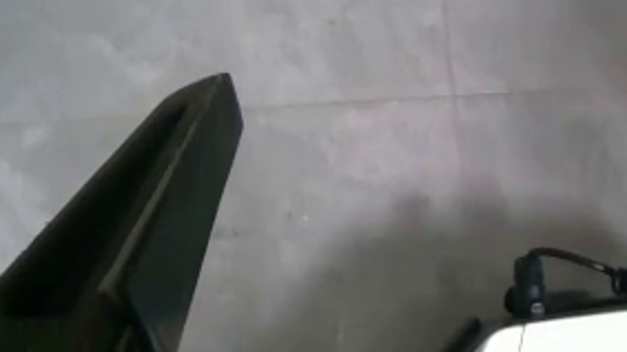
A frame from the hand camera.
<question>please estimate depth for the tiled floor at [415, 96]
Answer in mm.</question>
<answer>807 mm</answer>
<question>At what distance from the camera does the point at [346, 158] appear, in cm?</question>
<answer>79.8 cm</answer>
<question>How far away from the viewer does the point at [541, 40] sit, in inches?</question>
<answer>32.1 in</answer>
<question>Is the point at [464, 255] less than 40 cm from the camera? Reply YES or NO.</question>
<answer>NO</answer>
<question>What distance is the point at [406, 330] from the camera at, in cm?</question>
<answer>77.3 cm</answer>
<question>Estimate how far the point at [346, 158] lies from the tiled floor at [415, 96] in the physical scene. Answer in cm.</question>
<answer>10.4 cm</answer>
